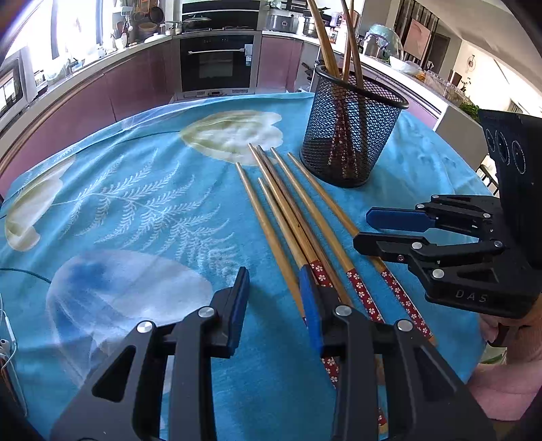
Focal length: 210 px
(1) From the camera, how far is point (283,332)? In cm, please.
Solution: 11.2
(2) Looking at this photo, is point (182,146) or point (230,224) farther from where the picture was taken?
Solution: point (182,146)
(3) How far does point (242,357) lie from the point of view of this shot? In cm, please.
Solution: 10.0
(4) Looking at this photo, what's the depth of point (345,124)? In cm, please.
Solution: 15.2
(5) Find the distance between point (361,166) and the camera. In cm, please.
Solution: 18.1
